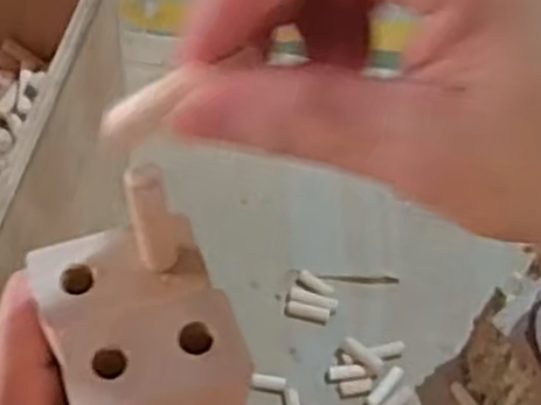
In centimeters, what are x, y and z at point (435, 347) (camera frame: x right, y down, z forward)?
(13.2, 11.6, 69.3)

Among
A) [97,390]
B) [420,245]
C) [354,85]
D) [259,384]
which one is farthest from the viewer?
[420,245]

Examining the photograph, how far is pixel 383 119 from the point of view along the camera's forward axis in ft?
0.57

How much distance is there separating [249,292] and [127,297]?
456 mm

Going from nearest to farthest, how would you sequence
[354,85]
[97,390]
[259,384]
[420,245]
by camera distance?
1. [354,85]
2. [97,390]
3. [259,384]
4. [420,245]

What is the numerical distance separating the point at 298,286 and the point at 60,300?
470mm

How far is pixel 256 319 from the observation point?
68.1cm

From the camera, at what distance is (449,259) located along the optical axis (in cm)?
73.0

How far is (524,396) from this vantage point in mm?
598

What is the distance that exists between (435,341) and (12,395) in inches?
19.21

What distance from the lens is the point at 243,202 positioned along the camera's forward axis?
75.2 centimetres

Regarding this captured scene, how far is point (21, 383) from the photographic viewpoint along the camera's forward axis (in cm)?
26.0

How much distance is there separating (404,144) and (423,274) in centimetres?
57.1

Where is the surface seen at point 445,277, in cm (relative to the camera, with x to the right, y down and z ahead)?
(14.7, 6.3, 72.6)

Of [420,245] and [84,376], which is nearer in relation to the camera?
[84,376]

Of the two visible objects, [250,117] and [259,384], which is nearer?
[250,117]

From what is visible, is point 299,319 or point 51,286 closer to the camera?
point 51,286

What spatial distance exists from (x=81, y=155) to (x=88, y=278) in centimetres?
32.1

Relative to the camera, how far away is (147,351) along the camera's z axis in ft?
0.76

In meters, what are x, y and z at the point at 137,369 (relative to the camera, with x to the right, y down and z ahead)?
(-0.035, 0.044, 0.229)

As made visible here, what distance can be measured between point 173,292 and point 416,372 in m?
0.47

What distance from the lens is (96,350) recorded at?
23.3 centimetres

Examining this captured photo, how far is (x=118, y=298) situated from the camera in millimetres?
244
